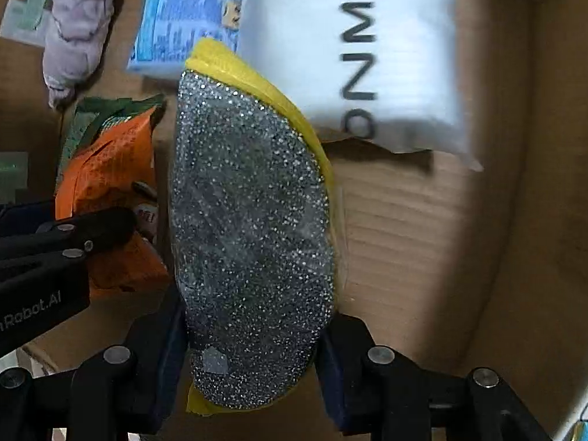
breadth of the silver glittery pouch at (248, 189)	1.6 inches
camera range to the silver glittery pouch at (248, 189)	3.3 inches
